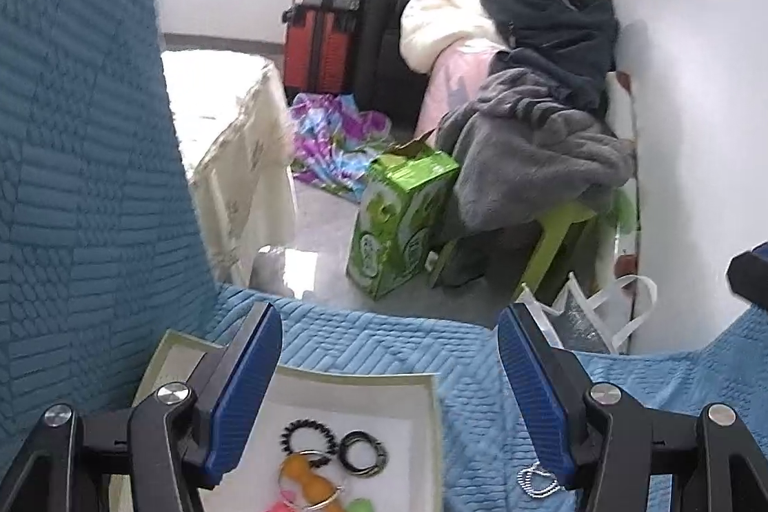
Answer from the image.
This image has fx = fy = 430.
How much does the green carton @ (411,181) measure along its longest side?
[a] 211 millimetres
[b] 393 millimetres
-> [b] 393 millimetres
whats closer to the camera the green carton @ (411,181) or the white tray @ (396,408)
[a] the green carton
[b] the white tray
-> [b] the white tray
